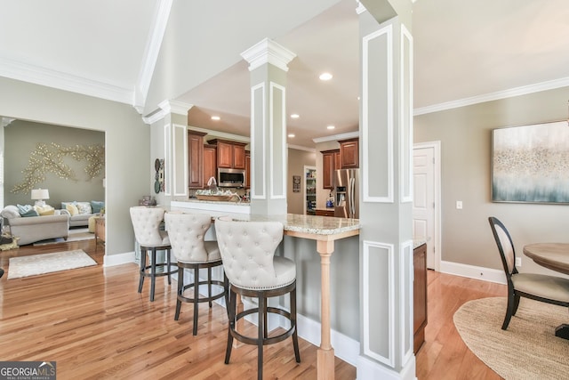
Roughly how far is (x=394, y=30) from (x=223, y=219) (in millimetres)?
1667

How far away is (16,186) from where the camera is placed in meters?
7.51

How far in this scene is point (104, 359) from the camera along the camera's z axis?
1.93m

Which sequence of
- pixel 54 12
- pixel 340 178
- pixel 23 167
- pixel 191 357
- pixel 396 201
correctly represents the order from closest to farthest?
pixel 396 201, pixel 191 357, pixel 54 12, pixel 340 178, pixel 23 167

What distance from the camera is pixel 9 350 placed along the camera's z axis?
80.2 inches

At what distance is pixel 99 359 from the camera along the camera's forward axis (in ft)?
6.35

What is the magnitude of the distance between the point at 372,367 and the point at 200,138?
4840mm

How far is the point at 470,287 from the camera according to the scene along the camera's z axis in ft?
11.0

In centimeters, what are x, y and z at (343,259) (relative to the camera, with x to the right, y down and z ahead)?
(45, 52, 195)

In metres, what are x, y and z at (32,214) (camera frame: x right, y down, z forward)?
(-5.91, 0.58, 6.04)

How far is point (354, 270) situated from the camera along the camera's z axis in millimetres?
1891

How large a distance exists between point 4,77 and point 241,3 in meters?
3.61

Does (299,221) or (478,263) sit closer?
(299,221)

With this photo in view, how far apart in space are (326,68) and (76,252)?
5892 mm

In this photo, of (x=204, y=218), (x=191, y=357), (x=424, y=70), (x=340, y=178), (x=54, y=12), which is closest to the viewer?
(x=191, y=357)

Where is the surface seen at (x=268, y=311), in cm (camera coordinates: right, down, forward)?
(-13, 95, 203)

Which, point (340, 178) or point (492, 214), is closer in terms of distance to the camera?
point (492, 214)

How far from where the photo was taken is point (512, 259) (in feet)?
8.13

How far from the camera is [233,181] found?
19.5 feet

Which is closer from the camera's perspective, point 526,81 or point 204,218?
point 204,218

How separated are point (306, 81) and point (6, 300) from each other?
4.34m

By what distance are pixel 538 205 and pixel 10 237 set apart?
9.34 metres

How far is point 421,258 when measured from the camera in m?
2.03
